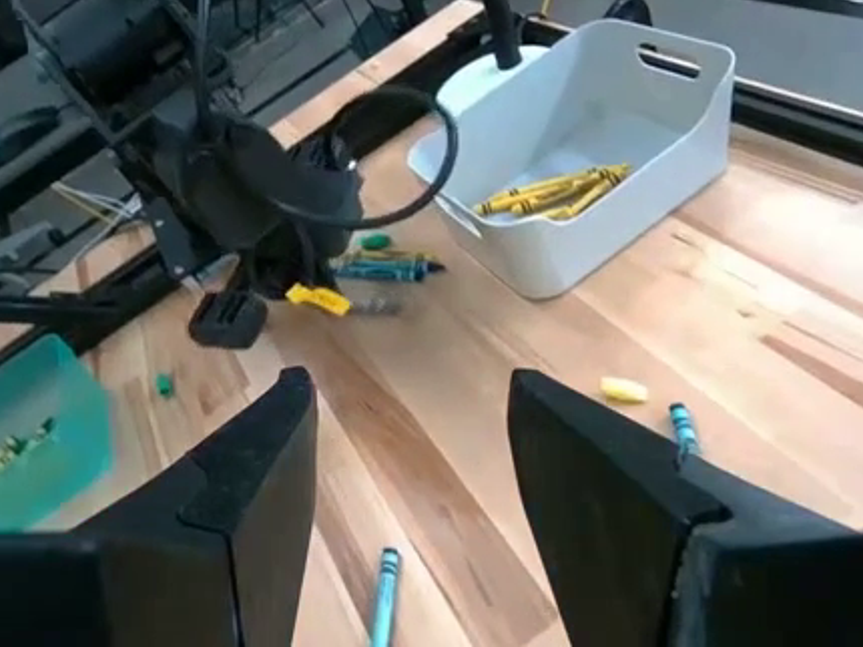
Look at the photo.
Straight-line distance from the fingertips of the gripper to the blue crayon near (392,563): at most 650 mm? Answer yes or no.
yes
Considering the location of the blue crayon near (392,563), what displacement along the camera's left/right, up/down and forward/back would the yellow stub near (324,298) need to reach it? (in millimetres)
right 45 mm, down 144 mm and back 129 mm
